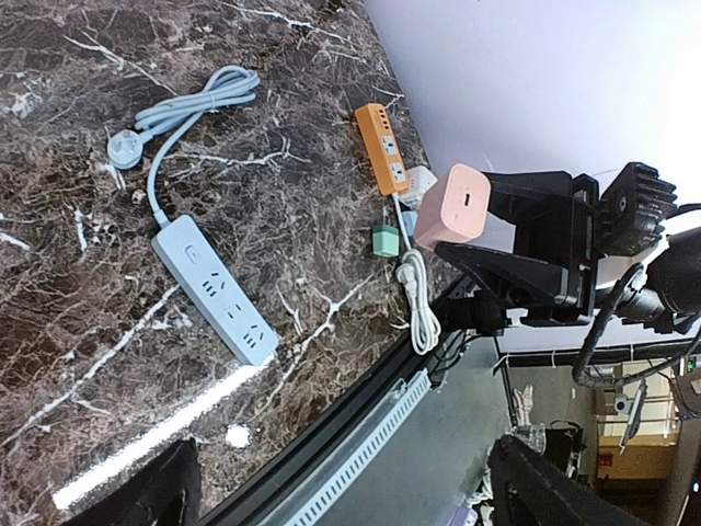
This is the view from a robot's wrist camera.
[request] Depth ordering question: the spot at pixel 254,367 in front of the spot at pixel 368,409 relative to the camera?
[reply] Yes.
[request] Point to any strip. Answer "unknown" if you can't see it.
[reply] 214,287
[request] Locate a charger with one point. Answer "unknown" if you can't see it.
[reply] 452,207
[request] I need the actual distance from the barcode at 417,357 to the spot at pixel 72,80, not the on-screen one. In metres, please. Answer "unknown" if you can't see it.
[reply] unknown
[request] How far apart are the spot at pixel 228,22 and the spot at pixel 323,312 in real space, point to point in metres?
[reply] Straight line: 0.430 m.
